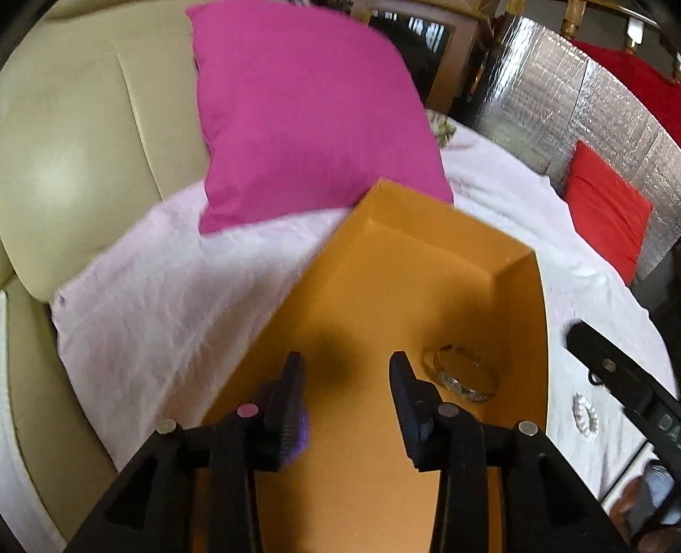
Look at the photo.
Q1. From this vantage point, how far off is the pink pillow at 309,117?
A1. About 25.5 centimeters.

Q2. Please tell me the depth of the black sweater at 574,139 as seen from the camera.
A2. Not found.

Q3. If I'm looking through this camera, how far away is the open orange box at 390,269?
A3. About 27.2 centimeters.

